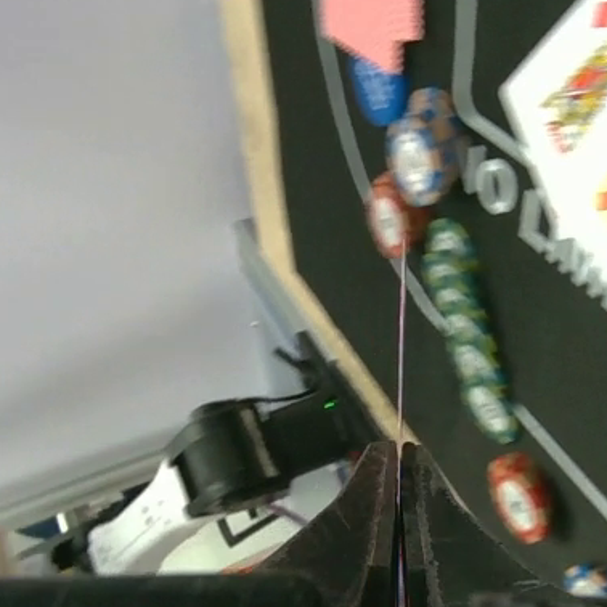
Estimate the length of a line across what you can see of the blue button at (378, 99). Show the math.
Real size ≈ 2.8 cm
Edges: (378, 68), (378, 124)
Size in the image = 124 - 68 = 56 px
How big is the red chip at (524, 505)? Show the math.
Real size ≈ 4.4 cm
Edges: (500, 456), (541, 538)
Size in the image = √((541 - 500)² + (538 - 456)²) = 92 px
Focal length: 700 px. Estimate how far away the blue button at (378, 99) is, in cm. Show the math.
Distance = focal length × real size / size in the image = 700 × 2.8 / 56 = 35.0 cm
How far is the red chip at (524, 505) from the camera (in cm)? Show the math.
Distance = focal length × real size / size in the image = 700 × 4.4 / 92 = 33.5 cm
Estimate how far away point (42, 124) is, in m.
0.622
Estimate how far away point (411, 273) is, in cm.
40.4
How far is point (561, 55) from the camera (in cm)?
23.2
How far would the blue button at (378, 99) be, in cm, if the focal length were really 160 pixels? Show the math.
Distance = focal length × real size / size in the image = 160 × 2.8 / 56 = 8.0 cm
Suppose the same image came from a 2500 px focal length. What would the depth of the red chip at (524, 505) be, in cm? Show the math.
Distance = focal length × real size / size in the image = 2500 × 4.4 / 92 = 119.6 cm
